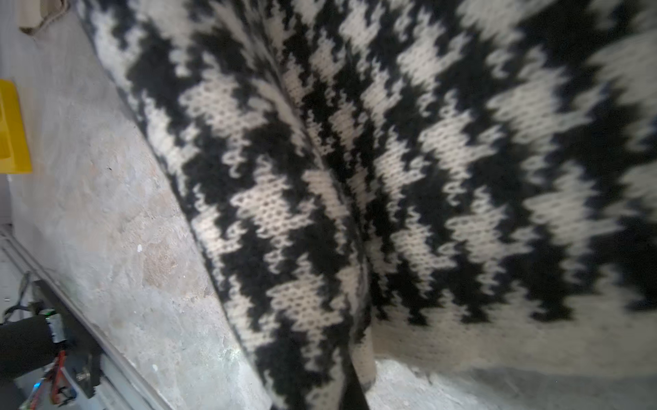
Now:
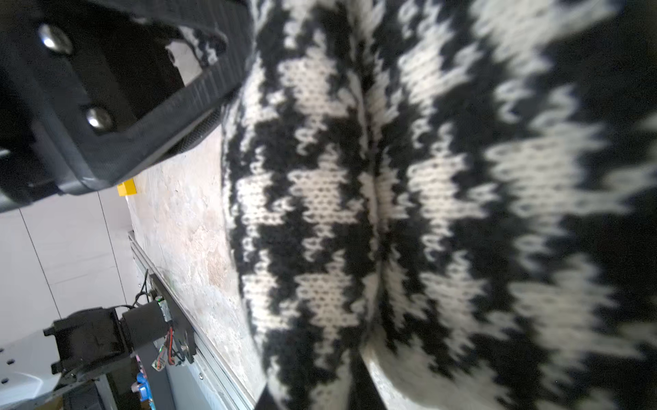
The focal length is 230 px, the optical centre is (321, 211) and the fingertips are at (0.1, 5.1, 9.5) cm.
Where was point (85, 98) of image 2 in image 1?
out of view
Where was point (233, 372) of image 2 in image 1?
[162, 397]
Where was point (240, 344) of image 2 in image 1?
[179, 358]
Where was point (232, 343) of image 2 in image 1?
[167, 358]
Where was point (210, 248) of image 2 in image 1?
[153, 239]
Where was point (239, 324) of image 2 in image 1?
[183, 332]
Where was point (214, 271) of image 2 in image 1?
[154, 267]
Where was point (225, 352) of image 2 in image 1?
[152, 372]
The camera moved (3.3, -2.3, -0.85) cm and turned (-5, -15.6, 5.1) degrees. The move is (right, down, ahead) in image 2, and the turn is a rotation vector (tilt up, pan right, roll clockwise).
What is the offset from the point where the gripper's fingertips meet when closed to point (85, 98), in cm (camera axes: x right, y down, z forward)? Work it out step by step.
In image 1: out of view, so can't triangulate
Depth ≈ 8.0 cm
Right of the camera ≈ -8.2 cm
Down from the camera ≈ -3.7 cm
Offset = (right, down, depth) - fingertips = (-8.2, -3.7, 8.0) - (0.1, 5.1, 9.5) = (-8.3, -8.8, -1.5) cm
Would the fingertips close on that exact spot? no
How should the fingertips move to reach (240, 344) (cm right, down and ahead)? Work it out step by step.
In image 1: (179, 358)
Lens distortion: small
With the camera's turn undone = (179, 358) rotated by (5, 15.6, -5.1) degrees = (269, 325)
Parallax in x = 269 - 240 = 29 px
Pixels from centre = 269 - 321 = -52 px
Depth = (focal length · move right - pixels from centre · move ahead) / parallax = (230 · 3.3 - (-52) · (-0.85)) / 29 = (759 - 44.2) / 29 = 714.8 / 29 = 24.6 cm
Right of the camera ≈ -8.7 cm
Down from the camera ≈ 13.2 cm
Offset = (right, down, depth) - fingertips = (-8.7, 13.2, 24.6) - (0.1, 5.1, 9.5) = (-8.8, 8.1, 15.1) cm
Would the fingertips close on that exact spot? no
